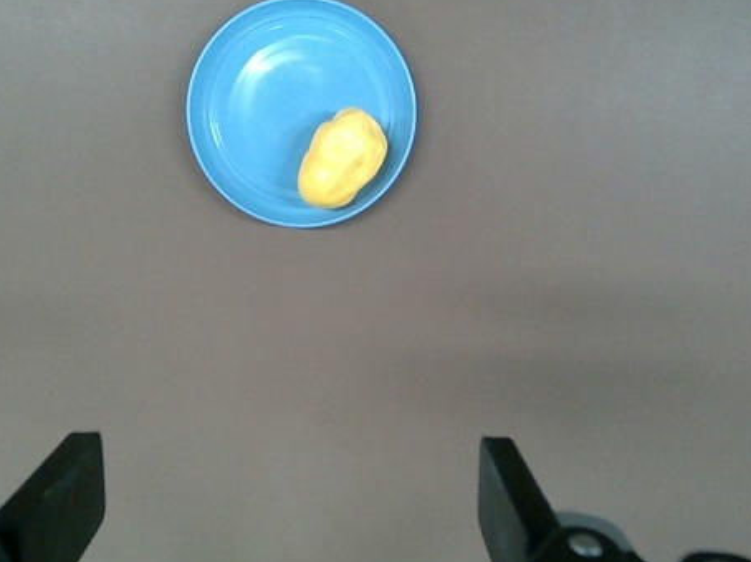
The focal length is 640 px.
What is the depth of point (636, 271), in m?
0.60
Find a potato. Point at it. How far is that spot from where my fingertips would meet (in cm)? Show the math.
Where the fingertips would meet: at (297, 450), depth ≈ 16.4 cm
Potato: at (339, 157), depth ≈ 53.2 cm
Ahead = object depth − fingertip depth = 53.2 − 16.4 = 36.8 cm
Right of the fingertips ≈ 1.1 cm
Down from the fingertips ≈ -10.9 cm
Straight-line distance = √(ahead² + right² + down²) = √(36.8² + 1.1² + (-10.9)²) = 38.4 cm
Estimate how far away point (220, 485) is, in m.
0.63
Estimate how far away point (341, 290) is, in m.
0.60
